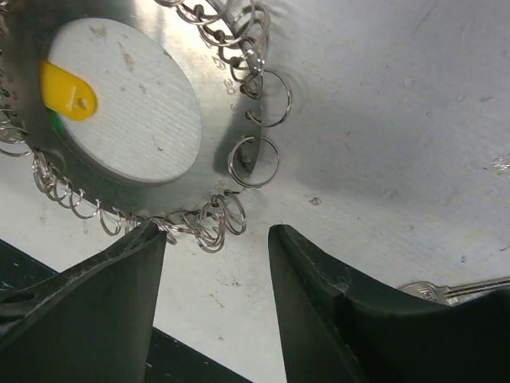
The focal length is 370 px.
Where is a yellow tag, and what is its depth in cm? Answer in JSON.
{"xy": [67, 92], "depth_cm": 18.0}
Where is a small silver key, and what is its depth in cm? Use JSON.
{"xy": [445, 295], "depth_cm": 18.0}
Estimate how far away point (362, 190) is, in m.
0.162
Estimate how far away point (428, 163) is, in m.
0.145
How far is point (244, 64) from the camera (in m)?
0.145
